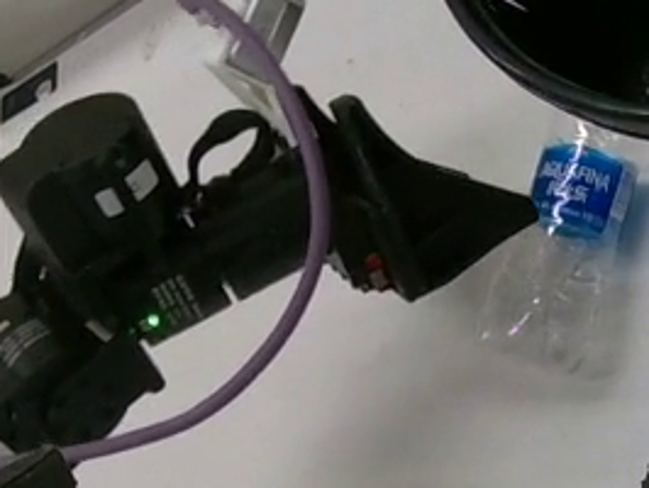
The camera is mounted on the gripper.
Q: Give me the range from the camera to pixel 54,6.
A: 1009 mm.
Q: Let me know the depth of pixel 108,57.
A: 980 mm.
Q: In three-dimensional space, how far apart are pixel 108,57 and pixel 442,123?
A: 439 mm.
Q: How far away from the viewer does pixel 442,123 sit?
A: 666 mm.
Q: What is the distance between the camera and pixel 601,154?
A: 521 mm.
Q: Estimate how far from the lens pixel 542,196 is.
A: 531 mm.
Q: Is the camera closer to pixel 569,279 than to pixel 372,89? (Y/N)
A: Y.
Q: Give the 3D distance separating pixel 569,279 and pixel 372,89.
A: 232 mm.
